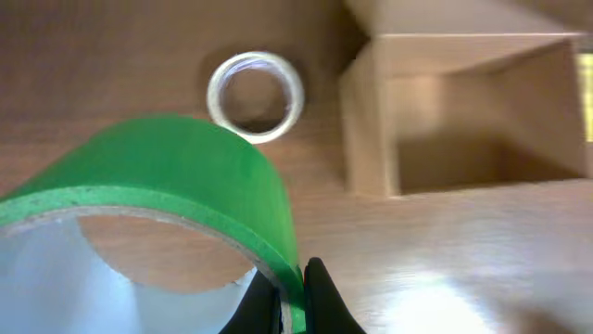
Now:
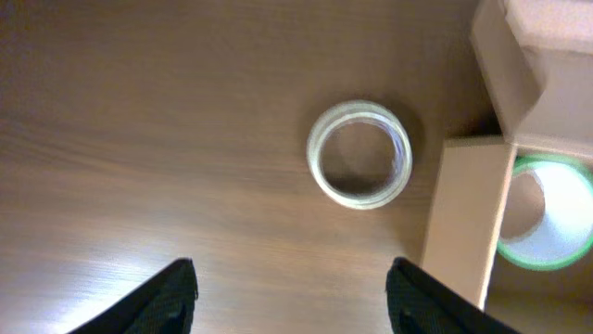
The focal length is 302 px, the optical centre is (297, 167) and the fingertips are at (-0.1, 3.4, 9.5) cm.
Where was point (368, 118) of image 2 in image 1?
[258, 64]
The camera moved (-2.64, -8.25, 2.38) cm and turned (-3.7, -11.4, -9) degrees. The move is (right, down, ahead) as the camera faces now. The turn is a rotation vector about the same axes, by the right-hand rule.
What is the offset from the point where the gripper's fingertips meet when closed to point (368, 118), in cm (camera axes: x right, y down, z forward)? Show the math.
Match in image 1: (258, 64)
Lens distortion: small
With the camera's turn undone = (258, 64) rotated by (3.7, 11.4, 9) degrees = (336, 42)
Shift in y = 42 - 118 = -76 px
Pixels from centre = 42 - 167 = -125 px
Depth = (focal length * move down - pixels from centre * move ahead) / shift = (302 * (-8.25) - (-125) * 2.38) / (-76) = (-2491.5 - (-297.5)) / (-76) = -2194 / (-76) = 28.9 cm
Right of the camera = (x - centre x) * depth / focal length = (368 - 297) * 28.9 / 302 = 6.8 cm
Down from the camera = (y - centre y) * depth / focal length = (118 - 167) * 28.9 / 302 = -4.7 cm
From the fingertips = (right, down, depth) - fingertips = (6.8, -4.7, 28.9) - (-0.1, 3.4, 9.5) = (6.9, -8.1, 19.4) cm
Between the fingers? no
